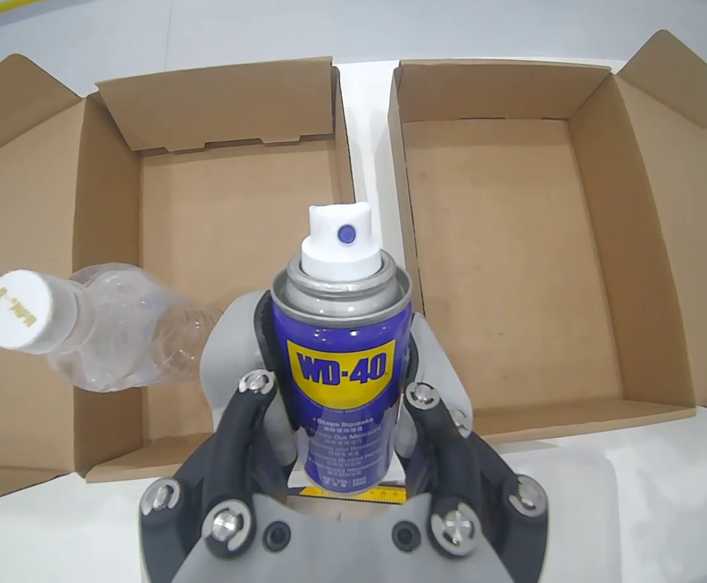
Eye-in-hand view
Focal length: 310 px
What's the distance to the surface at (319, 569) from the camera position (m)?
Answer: 0.050 m
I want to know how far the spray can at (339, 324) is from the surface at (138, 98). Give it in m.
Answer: 0.313 m
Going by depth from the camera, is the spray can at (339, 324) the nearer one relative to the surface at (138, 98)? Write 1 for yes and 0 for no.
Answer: 1
